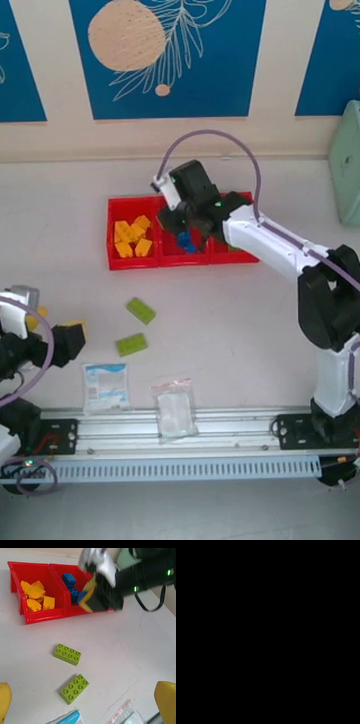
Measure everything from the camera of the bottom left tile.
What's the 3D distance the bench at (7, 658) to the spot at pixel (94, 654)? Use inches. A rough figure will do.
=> Somewhere around 9 in.
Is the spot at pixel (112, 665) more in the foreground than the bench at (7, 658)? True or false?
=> false
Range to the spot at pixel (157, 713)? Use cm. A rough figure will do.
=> 39 cm.
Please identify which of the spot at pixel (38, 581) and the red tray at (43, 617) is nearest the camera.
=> The red tray at (43, 617) is closer to the camera.
